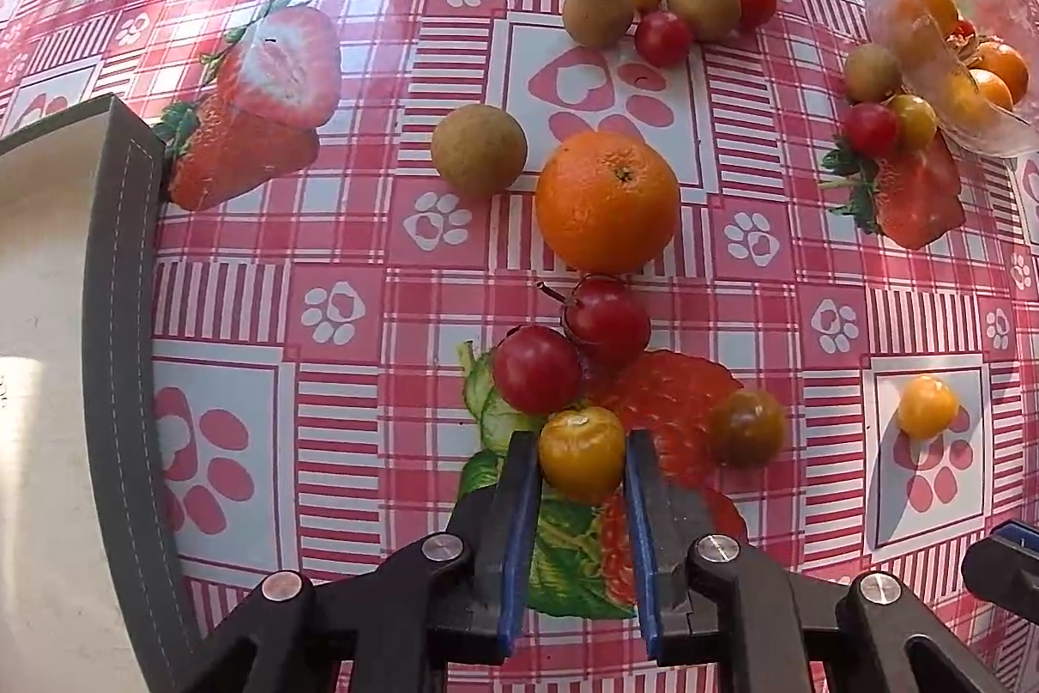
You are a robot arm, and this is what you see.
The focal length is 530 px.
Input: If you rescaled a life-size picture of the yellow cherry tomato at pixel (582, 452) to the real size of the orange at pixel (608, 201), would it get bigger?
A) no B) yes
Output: B
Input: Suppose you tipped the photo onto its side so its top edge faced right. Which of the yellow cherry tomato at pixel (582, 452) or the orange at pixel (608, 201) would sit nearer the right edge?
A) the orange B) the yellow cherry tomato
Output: A
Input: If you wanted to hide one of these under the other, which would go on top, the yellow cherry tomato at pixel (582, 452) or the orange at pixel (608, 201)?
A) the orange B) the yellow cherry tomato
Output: A
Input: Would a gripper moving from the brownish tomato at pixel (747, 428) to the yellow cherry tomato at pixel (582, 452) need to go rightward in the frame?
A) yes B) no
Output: B
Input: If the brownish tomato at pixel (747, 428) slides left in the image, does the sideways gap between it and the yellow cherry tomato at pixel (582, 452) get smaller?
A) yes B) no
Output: A
